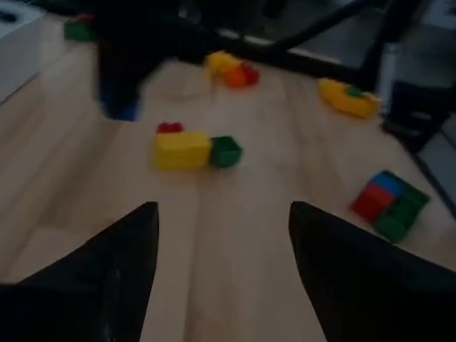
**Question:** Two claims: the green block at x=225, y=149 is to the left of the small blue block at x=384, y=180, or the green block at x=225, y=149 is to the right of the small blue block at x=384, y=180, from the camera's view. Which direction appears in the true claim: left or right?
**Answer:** left

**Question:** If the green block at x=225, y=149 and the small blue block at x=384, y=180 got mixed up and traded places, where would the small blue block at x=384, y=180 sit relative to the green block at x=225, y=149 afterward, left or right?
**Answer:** left

